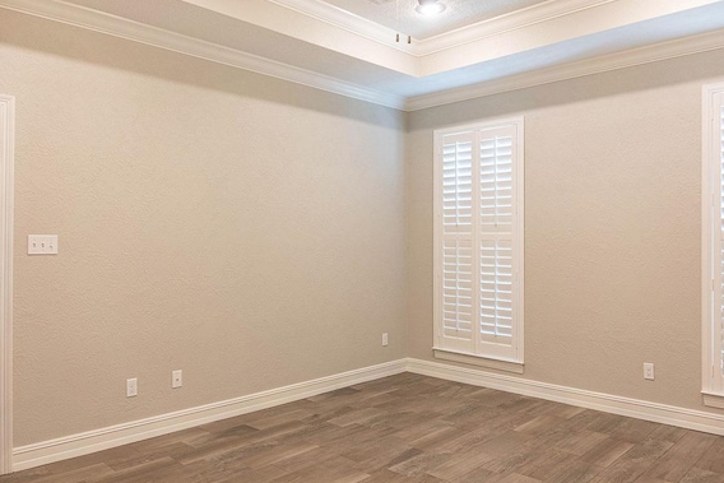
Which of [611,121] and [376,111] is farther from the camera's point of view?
[376,111]

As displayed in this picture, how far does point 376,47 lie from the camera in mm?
4470

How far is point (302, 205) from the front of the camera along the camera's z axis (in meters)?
4.72

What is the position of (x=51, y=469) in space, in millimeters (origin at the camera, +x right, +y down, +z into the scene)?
(-1821, 1338, 3216)

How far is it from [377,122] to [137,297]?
287cm

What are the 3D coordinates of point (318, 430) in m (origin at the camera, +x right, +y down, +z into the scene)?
(-0.32, 1.35, 3.93)

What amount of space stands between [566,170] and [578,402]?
1913 millimetres

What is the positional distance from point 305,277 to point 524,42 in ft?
8.49

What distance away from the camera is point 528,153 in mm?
4766

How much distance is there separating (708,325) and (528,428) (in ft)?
4.76

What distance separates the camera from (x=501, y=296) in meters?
4.94

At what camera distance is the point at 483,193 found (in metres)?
5.04

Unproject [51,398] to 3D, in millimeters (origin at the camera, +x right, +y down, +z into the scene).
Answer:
(-1887, 952, 3326)

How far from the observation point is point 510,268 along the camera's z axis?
4870 millimetres

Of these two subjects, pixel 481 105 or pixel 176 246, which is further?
pixel 481 105

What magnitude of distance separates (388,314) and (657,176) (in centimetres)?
271

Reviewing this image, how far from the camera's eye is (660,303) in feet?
13.3

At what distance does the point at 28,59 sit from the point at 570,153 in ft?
13.0

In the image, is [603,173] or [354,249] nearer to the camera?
[603,173]

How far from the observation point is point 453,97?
208 inches

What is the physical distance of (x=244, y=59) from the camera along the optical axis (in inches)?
166
